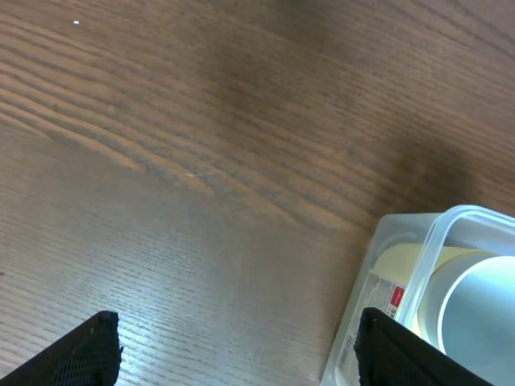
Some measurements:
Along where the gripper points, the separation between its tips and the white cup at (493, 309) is 4 inches.
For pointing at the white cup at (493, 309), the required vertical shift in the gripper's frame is down.
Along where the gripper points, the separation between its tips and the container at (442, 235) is 4 inches.
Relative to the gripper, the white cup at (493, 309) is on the right.
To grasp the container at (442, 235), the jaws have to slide right.
